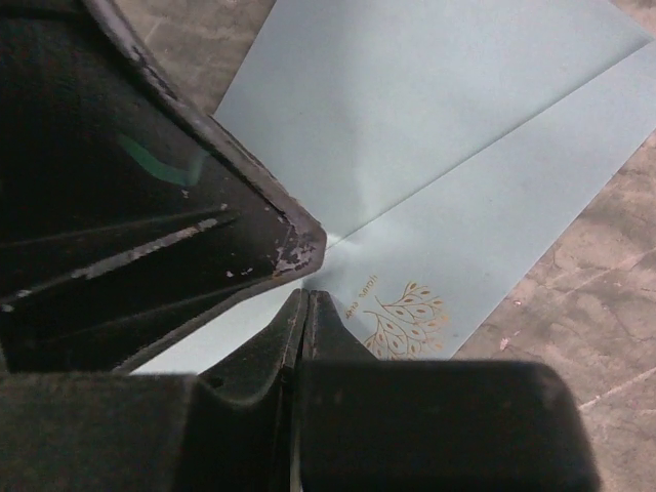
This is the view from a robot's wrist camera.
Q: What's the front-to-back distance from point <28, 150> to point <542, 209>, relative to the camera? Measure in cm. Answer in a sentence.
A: The depth gap between point <28, 150> and the farther point <542, 209> is 7.4 cm.
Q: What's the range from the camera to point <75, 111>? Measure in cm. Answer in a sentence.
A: The camera sees point <75, 111> at a depth of 6.6 cm.
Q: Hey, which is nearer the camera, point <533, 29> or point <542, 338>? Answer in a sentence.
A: When point <533, 29> and point <542, 338> are compared by distance to the camera, the closer is point <533, 29>.
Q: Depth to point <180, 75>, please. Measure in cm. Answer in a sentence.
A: Point <180, 75> is at a depth of 13.8 cm.
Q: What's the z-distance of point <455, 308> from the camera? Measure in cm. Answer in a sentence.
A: Point <455, 308> appears at a camera distance of 15.0 cm.
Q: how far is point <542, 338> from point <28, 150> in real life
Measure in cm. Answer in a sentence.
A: A string stretched from point <28, 150> to point <542, 338> would measure 15.2 cm.
